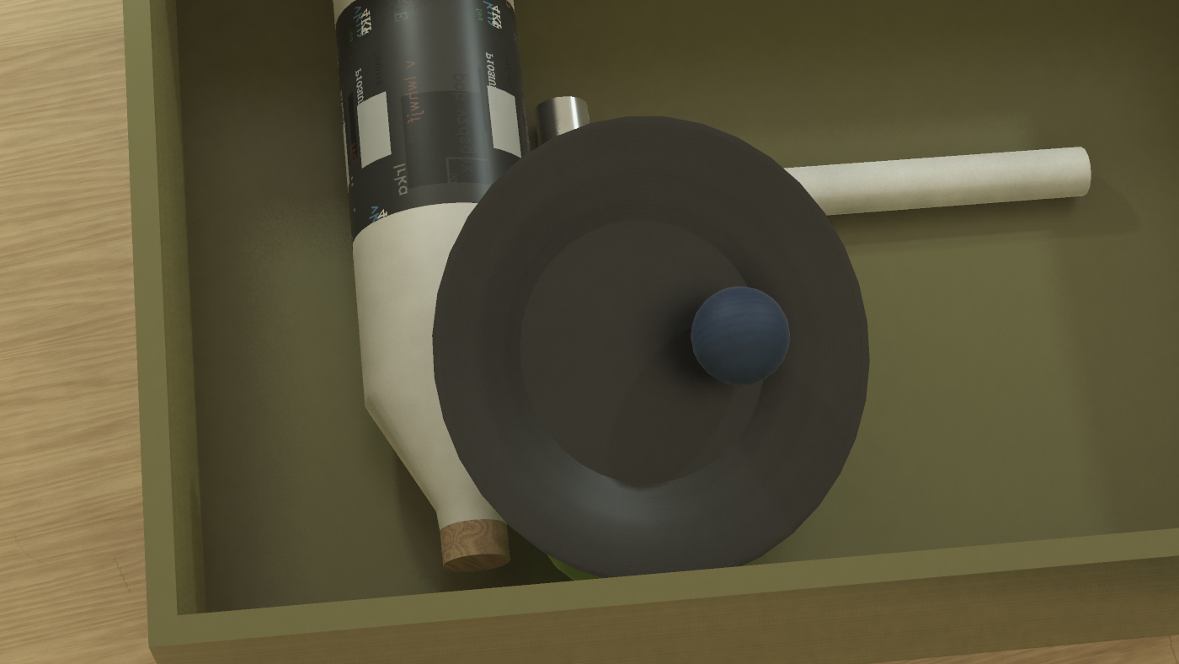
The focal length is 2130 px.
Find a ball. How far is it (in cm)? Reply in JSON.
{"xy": [740, 335], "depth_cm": 90.2}
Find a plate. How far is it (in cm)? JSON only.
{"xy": [616, 364], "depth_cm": 92.5}
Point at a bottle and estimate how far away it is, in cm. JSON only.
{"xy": [412, 210], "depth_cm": 96.0}
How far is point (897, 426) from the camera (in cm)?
103.6
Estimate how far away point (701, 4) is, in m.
1.108
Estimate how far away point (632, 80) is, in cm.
108.9
